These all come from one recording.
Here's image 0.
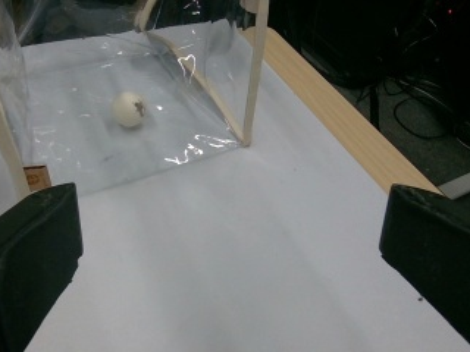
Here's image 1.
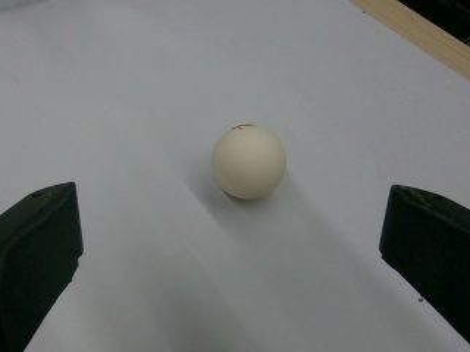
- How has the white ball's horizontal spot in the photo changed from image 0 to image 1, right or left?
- right
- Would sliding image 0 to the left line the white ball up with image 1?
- no
